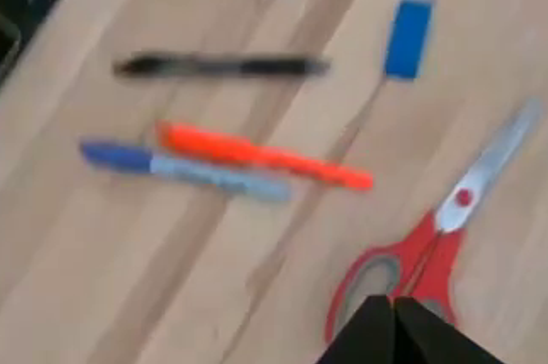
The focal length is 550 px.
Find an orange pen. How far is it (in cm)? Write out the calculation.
Location: (208, 145)
Endpoints: (160, 134), (371, 181)
Span in pixels = √((371 - 160)² + (181 - 134)²) = 216 px
Actual span ≈ 13.8 cm
Distance = focal length · actual span / span in pixels = 550 · 13.8 / 216 = 35.1 cm
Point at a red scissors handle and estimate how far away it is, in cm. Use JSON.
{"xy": [417, 261], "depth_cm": 31.2}
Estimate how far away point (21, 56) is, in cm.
37.2
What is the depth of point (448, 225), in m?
0.316
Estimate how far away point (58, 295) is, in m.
0.336
